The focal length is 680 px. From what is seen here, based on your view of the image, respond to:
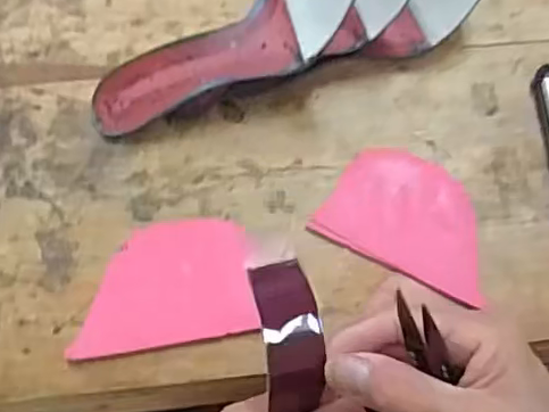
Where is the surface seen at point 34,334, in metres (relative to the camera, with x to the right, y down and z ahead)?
(-0.156, 0.085, 0.441)

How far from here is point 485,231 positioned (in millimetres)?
478

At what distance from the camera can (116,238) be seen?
472mm

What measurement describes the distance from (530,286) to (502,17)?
0.756 ft

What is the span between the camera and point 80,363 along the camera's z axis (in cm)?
42.9

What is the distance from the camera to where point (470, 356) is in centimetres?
26.8

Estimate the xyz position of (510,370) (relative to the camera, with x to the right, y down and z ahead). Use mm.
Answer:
(95, 66, 263)

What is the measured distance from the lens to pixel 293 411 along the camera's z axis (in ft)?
0.92

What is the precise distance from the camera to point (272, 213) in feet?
1.57

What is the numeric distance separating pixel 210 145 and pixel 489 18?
9.85 inches

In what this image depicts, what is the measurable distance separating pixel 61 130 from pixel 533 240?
1.149 feet

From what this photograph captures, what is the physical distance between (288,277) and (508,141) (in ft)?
0.90

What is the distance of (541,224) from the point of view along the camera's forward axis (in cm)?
47.8

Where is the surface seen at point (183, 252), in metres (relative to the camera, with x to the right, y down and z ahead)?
(-0.061, 0.033, 0.459)

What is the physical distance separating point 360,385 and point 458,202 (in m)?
0.25

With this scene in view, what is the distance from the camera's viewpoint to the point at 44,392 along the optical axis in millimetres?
424

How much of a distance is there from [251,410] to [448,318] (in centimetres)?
9.4

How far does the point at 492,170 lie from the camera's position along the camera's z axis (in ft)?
1.63
